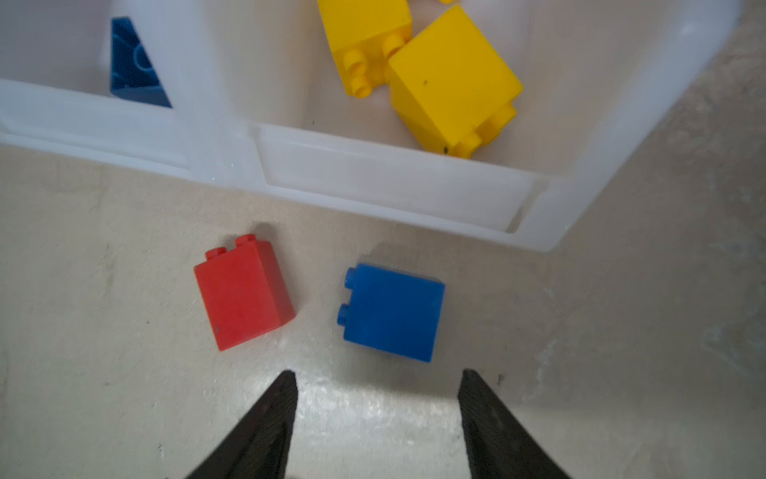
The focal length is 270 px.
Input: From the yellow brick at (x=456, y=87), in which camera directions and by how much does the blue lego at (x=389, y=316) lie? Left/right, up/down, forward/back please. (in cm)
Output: Left by 2.3 centimetres / down by 8.2 centimetres / forward by 1.8 centimetres.
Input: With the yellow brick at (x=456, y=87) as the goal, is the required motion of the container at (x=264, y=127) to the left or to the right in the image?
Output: Right.
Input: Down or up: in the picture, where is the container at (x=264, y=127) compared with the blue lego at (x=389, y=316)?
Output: Up.
